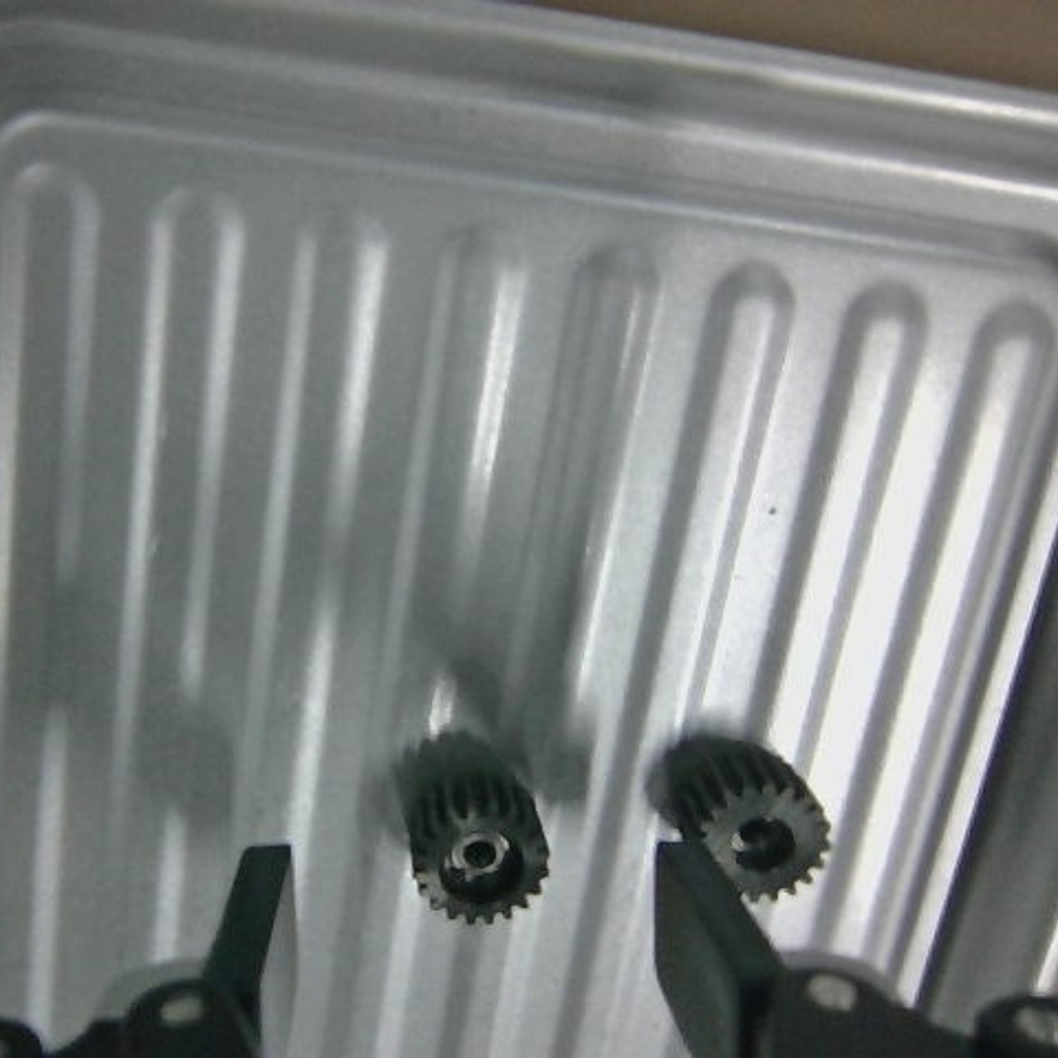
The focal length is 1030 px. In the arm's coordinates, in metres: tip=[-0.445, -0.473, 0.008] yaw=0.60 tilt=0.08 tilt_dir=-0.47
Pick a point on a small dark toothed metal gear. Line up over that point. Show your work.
Small dark toothed metal gear: at (474, 856)
Spot straight below the gripper: (472, 897)
Error right in the image ≈ 0.001 m
Error up in the image ≈ 0.004 m
Image right, in the arm's axes = (cos(yaw), sin(yaw)) = (cos(0.60), sin(0.60)) = (0.825, 0.565)
Image up, in the arm's axes = (-sin(yaw), cos(yaw)) = (-0.565, 0.825)
Move = error right * image right + error up * image up = 0.001 * (0.825, 0.565) + 0.004 * (-0.565, 0.825) = (-0.001, 0.004) m
New position = tip + move = (-0.445, -0.473) + (-0.001, 0.004) = (-0.446, -0.469) m
Distance to move = sqrt((-0.001)^2 + 0.004^2) = 0.004 m
Lined up to begin with (within 0.02 m)? 0.004 < 0.02, so yes
